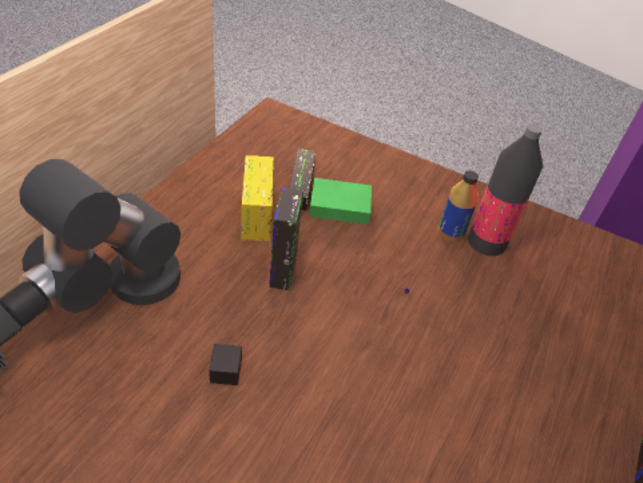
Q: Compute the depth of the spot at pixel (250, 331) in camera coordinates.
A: 1.15m
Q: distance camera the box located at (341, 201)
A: 1.39m
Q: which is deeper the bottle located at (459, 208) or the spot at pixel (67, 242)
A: The bottle located at (459, 208)
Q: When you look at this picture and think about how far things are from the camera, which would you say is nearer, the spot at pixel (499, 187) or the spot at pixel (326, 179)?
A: The spot at pixel (499, 187)
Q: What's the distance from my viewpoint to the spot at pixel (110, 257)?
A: 1.25m
